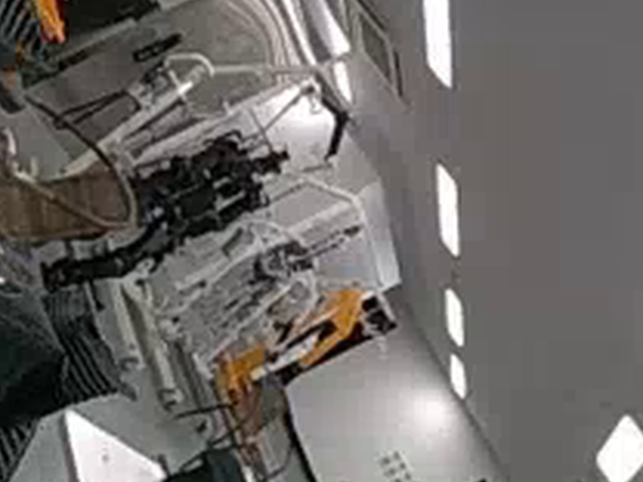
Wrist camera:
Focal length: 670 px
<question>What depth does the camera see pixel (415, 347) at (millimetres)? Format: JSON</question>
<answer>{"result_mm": 8708}</answer>
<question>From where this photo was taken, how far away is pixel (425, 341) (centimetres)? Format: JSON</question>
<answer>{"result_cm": 871.4}</answer>
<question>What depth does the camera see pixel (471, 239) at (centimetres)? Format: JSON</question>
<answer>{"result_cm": 595.0}</answer>
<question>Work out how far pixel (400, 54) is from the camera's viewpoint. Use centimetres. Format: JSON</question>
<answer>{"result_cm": 537.3}</answer>
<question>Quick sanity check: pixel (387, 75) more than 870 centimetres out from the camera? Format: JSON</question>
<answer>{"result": false}</answer>
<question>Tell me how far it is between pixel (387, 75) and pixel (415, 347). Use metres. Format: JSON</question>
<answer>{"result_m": 3.999}</answer>
